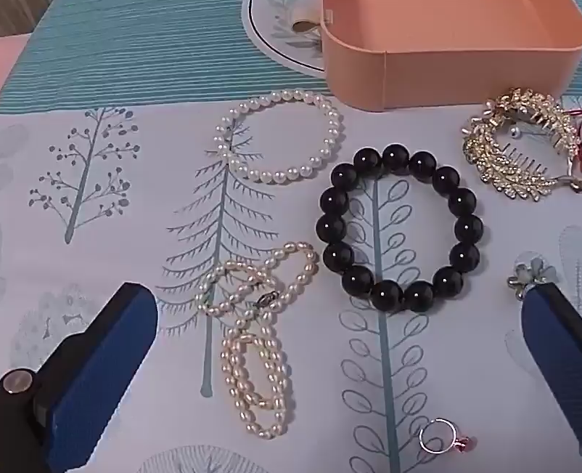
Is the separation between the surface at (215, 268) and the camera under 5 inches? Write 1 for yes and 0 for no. 0
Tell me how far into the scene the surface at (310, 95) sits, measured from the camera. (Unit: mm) 268 millimetres
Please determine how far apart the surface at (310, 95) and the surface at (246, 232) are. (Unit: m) 0.096 metres
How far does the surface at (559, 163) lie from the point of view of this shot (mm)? 229 millimetres
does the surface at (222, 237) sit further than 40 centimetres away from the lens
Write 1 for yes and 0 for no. 0
